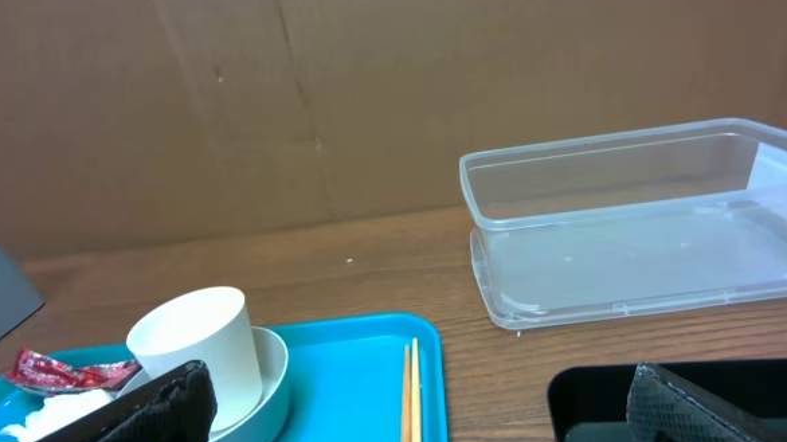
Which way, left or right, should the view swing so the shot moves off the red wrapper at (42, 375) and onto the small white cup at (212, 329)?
right
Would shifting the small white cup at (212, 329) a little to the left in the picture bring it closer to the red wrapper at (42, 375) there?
yes
